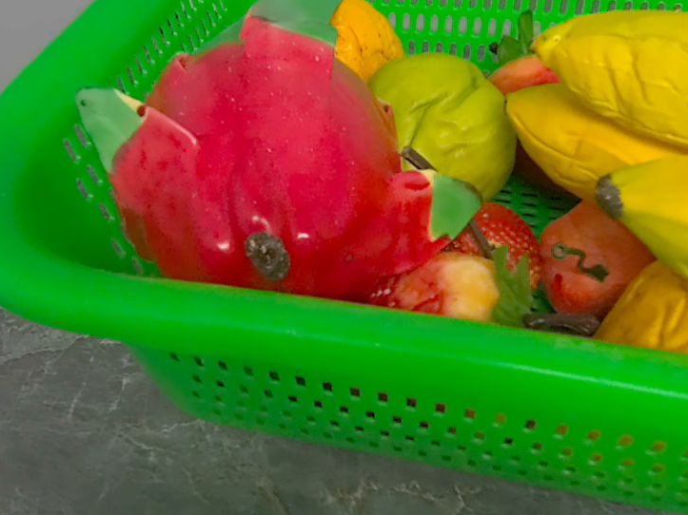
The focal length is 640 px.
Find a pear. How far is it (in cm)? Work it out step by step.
Position in the image: (443, 126)
Opposite edges: (382, 65), (512, 165)
Apparent size = sqrt((512 - 382)^2 + (165 - 65)^2) = 164 px
Physical size: about 6.3 cm
Depth = focal length * physical size / apparent size = 640 * 6.3 / 164 = 24.6 cm
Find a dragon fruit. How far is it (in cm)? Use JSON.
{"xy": [265, 155], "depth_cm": 16.8}
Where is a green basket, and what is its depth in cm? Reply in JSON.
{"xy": [493, 391], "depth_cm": 12.2}
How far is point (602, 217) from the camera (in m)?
0.21
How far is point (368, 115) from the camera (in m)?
0.19
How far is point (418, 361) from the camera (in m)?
0.12
